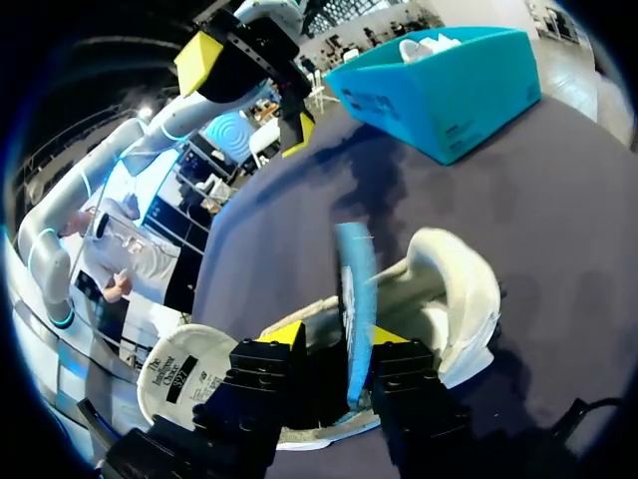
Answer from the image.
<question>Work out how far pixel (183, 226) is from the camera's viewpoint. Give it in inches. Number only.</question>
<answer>95.8</answer>
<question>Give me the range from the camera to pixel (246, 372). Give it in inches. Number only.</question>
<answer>2.6</answer>
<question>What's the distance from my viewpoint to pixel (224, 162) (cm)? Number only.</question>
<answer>406.8</answer>
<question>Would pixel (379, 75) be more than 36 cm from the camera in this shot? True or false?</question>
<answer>false</answer>
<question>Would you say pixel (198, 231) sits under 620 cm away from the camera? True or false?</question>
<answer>true</answer>
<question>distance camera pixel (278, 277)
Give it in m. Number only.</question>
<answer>0.311</answer>
